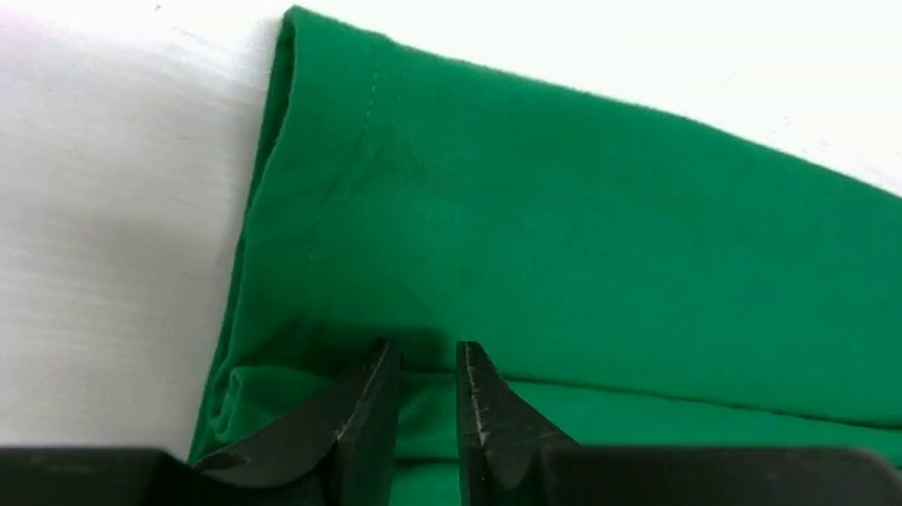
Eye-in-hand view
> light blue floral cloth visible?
No.
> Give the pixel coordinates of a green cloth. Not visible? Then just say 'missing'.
x=612, y=235
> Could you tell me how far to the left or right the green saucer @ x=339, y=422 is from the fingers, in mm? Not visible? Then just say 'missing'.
missing
